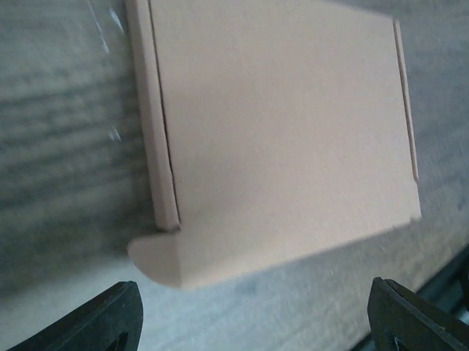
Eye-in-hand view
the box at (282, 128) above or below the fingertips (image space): above
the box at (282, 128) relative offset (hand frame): 1.6 cm right, then 2.7 cm up, then 10.2 cm forward
